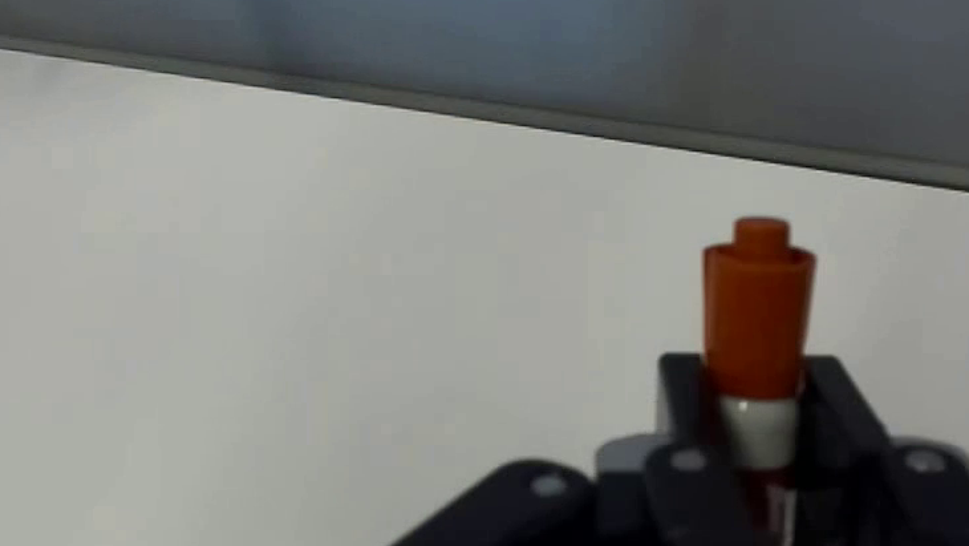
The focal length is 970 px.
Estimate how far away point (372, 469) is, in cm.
34.9
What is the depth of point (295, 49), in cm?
136.6
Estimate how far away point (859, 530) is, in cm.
13.1
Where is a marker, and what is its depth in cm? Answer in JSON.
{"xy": [758, 271], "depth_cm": 15.4}
